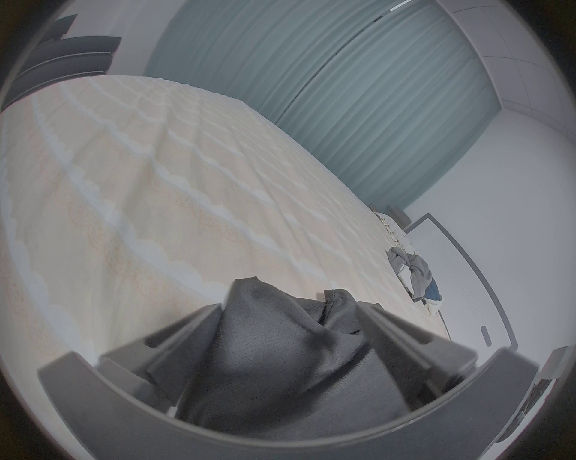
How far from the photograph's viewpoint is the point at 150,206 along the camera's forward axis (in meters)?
0.102

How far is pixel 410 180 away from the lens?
1386 mm

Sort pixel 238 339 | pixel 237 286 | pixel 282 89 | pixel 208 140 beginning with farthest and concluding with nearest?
1. pixel 282 89
2. pixel 208 140
3. pixel 237 286
4. pixel 238 339

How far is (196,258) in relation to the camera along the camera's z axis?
10.7 cm

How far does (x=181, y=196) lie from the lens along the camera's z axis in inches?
5.10

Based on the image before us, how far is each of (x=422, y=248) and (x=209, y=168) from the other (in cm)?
170.3

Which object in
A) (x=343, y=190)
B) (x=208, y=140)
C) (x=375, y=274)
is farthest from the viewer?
(x=343, y=190)

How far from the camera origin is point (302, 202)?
0.309m

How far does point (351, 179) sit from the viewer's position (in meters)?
1.472

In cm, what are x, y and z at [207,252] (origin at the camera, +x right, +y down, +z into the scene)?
(-6.4, 1.8, 11.7)

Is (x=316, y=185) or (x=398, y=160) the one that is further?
(x=398, y=160)

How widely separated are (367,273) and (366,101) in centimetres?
148.2

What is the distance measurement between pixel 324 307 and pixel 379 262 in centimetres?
37.2

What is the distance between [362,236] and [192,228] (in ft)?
1.599

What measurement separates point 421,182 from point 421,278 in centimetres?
156.1

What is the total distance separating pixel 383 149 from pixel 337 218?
1375mm

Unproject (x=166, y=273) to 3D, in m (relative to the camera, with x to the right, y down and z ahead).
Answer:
(-0.079, 0.029, 0.085)

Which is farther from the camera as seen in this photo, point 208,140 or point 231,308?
point 208,140

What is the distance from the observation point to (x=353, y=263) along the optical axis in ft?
0.940

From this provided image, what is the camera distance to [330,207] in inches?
16.75

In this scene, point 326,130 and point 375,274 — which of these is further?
point 326,130

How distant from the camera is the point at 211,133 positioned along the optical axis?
25.2cm

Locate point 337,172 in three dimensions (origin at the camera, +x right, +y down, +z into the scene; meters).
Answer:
(0.496, -0.564, 1.446)
